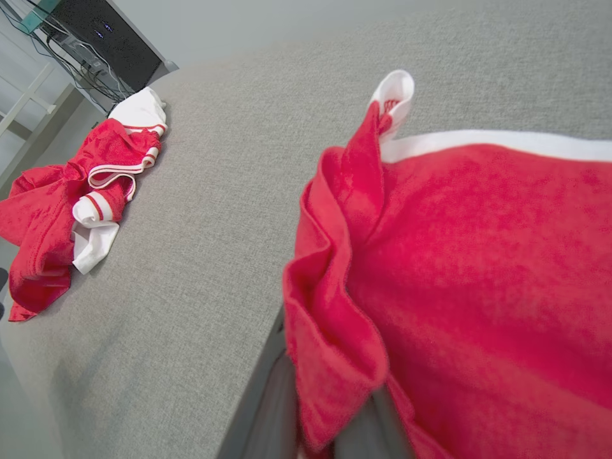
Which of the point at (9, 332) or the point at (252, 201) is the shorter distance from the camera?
The point at (252, 201).
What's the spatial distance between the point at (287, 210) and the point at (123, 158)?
~23.7cm.
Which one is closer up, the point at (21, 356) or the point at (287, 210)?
The point at (287, 210).
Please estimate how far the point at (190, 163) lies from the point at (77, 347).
~19.2cm.
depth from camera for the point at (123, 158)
~35.2cm.
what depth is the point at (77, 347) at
~26.5cm.
